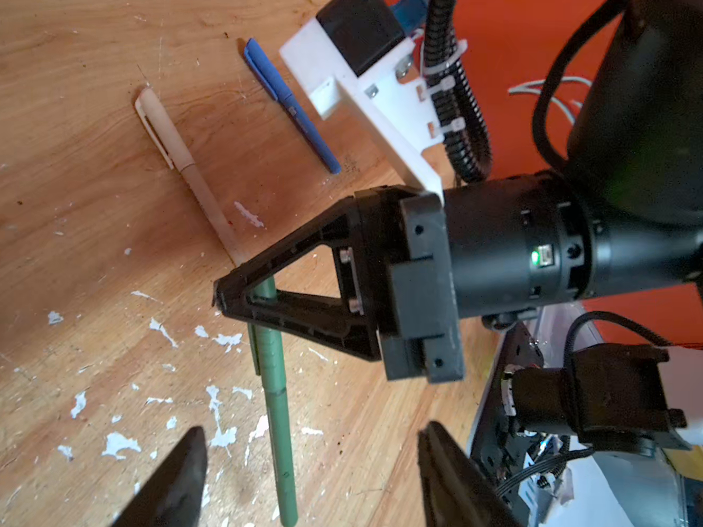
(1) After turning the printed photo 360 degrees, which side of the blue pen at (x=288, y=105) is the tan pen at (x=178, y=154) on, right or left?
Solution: Left.
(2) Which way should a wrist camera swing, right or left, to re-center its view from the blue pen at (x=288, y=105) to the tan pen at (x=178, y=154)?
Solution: Left.
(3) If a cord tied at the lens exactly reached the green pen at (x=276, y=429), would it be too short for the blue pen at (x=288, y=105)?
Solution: Yes.
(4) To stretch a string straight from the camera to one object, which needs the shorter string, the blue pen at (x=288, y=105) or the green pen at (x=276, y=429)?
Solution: The green pen.
